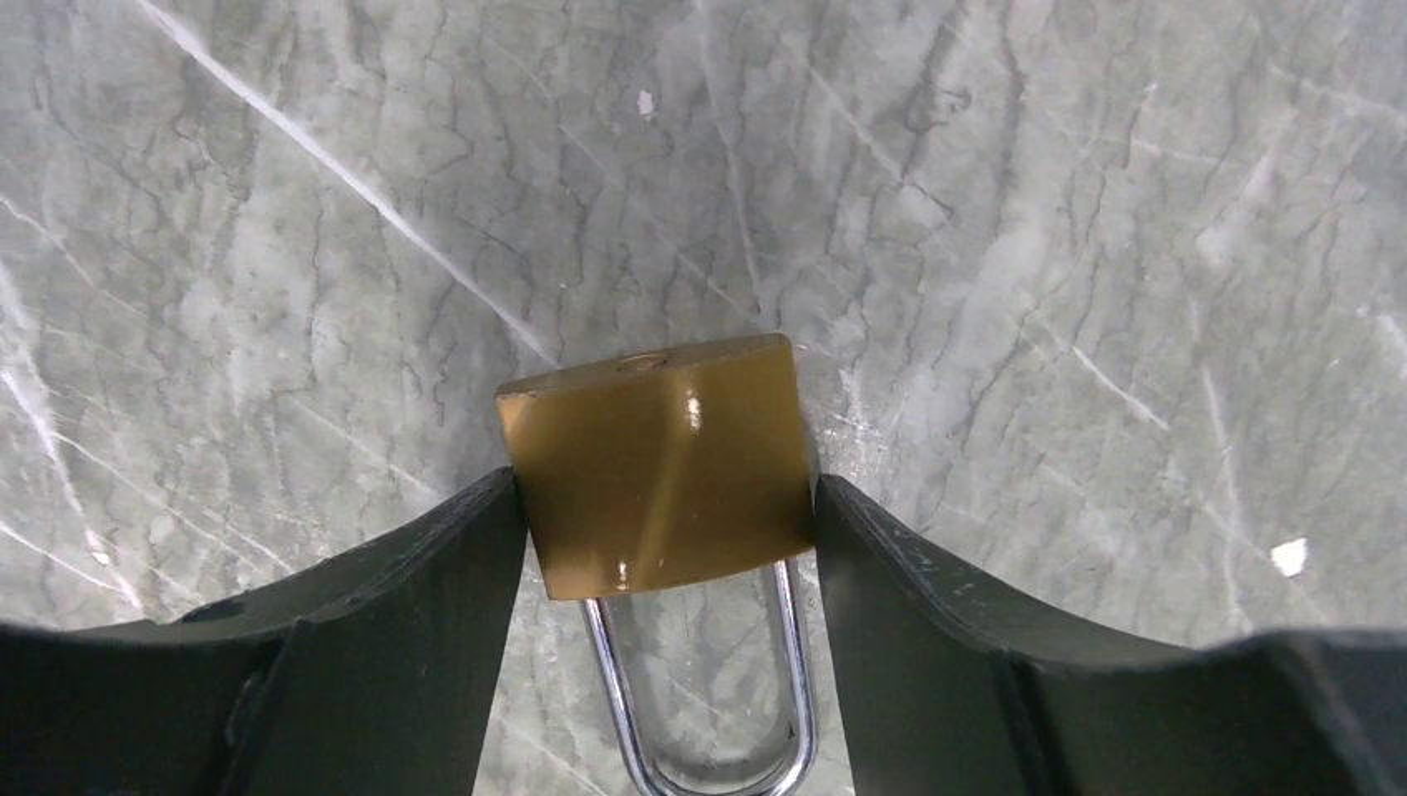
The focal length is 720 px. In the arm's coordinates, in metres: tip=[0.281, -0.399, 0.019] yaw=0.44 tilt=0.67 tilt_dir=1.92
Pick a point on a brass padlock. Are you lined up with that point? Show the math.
Brass padlock: pixel (657, 438)
Where the gripper would land if lowered vertically: (672, 486)
Error right in the image ~ -0.003 m
Error up in the image ~ 0.014 m
Image right, in the arm's axes = (cos(yaw), sin(yaw)) = (cos(0.44), sin(0.44)) = (0.905, 0.426)
Image up, in the arm's axes = (-sin(yaw), cos(yaw)) = (-0.426, 0.905)
Move = error right * image right + error up * image up = -0.003 * (0.905, 0.426) + 0.014 * (-0.426, 0.905) = (-0.009, 0.011) m
Target = tip + move = (0.281, -0.399) + (-0.009, 0.011) = (0.272, -0.388) m
Distance to move = sqrt((-0.009)**2 + 0.011**2) = 0.014 m
Lined up (within 0.02 m)? 0.014 < 0.02, so yes
